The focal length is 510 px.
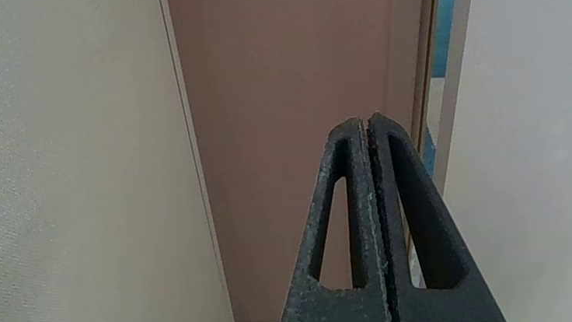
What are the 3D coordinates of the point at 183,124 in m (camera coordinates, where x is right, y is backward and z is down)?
(-0.113, -0.582, -0.041)

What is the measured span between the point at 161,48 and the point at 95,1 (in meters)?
0.147

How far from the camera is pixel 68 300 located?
1.007 feet

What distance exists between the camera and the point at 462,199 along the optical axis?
60.2cm

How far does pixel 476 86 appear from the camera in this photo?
0.514 meters

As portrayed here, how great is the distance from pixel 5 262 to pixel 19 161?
5.0 cm

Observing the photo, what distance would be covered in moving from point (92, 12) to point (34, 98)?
101 mm

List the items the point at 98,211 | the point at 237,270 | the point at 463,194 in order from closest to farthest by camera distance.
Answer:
the point at 98,211
the point at 463,194
the point at 237,270

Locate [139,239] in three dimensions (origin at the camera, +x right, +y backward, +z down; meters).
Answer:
(-0.119, -0.429, 0.064)

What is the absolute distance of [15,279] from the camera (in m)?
0.258

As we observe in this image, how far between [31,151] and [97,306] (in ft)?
0.404

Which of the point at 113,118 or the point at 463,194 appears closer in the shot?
the point at 113,118

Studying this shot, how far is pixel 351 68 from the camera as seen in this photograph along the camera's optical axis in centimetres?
66.8

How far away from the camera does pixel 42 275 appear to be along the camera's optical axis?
0.282 meters

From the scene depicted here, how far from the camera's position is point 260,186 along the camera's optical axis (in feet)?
2.559

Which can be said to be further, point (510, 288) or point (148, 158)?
point (510, 288)

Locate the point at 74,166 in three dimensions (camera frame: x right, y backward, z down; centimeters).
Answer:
(-12.8, -32.0, 0.3)

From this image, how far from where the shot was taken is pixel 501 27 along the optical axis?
18.79 inches

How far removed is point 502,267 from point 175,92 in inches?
19.28

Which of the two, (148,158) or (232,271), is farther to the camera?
(232,271)

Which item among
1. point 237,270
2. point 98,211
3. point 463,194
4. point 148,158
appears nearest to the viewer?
point 98,211

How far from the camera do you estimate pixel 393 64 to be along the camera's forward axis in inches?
25.13

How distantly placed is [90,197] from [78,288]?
0.191ft
